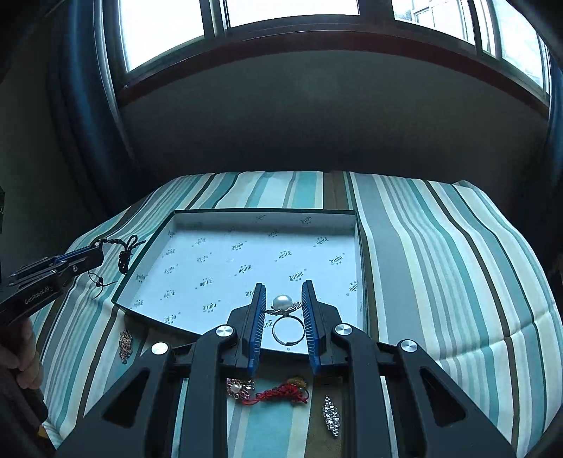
distance to the spot at <371, 107> minus distance to the spot at <301, 412> (millimeters) = 406
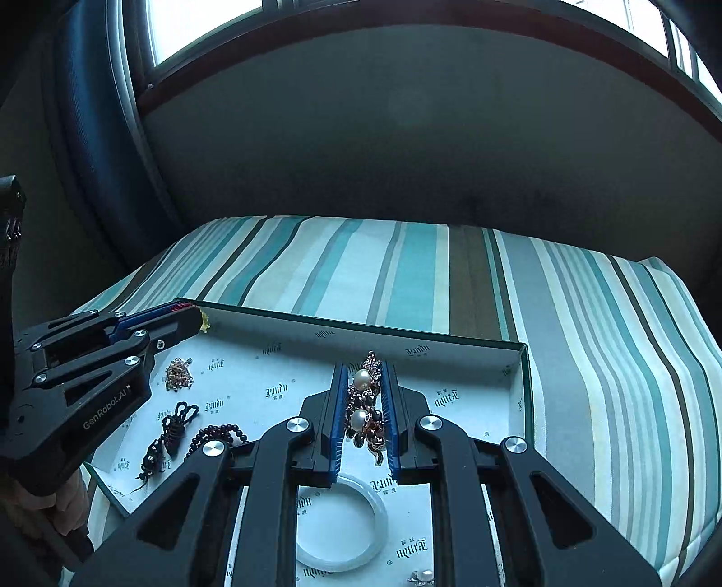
distance to the spot at <321, 174> minus distance to the spot at <138, 322> (millimeters) = 473
